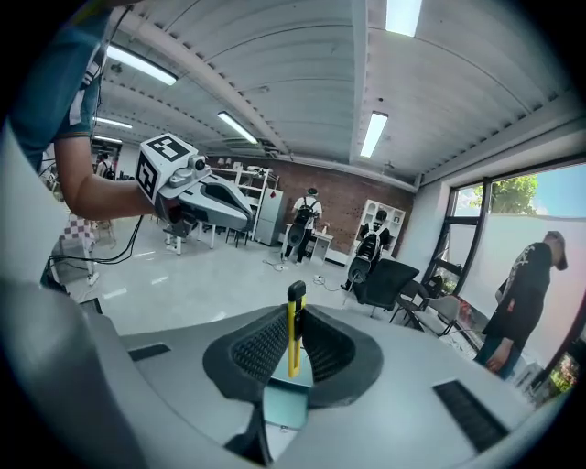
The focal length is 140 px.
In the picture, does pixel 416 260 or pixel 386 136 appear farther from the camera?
pixel 416 260

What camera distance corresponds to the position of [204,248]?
282.6 centimetres

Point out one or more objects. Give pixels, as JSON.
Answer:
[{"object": "box", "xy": [283, 403]}]

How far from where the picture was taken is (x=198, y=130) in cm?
372.9

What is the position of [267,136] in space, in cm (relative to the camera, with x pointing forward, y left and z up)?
(340.5, 78.6, 282.6)

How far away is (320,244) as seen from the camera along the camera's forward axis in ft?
12.897

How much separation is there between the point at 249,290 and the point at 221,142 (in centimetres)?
552.6

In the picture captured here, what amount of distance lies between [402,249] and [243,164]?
20.141ft

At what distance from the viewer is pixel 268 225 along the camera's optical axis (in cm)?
423.3

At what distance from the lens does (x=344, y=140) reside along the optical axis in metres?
2.921

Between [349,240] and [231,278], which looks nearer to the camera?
[231,278]

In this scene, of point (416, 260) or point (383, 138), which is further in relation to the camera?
point (416, 260)

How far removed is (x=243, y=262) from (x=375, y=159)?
4.341 m

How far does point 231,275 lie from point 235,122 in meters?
3.235

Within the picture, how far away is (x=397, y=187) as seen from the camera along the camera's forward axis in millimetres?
3551

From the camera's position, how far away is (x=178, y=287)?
1.477 m

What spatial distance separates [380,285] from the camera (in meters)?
1.477

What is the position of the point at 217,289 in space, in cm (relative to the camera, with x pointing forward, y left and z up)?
(174.9, 110.9, -76.1)
